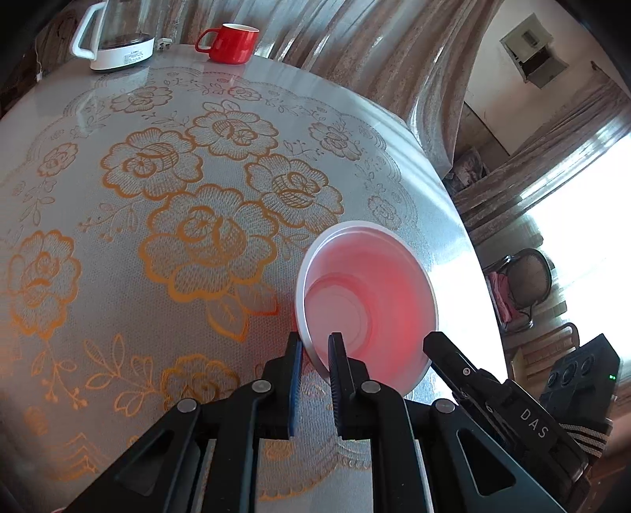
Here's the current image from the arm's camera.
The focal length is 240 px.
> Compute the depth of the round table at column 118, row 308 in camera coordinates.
About 12.3 centimeters
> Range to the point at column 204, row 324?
About 15.0 centimeters
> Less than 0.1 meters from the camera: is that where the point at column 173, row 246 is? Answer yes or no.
No
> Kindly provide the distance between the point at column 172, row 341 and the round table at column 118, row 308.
About 4.6 centimeters
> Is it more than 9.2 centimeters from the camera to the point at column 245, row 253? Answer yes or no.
Yes
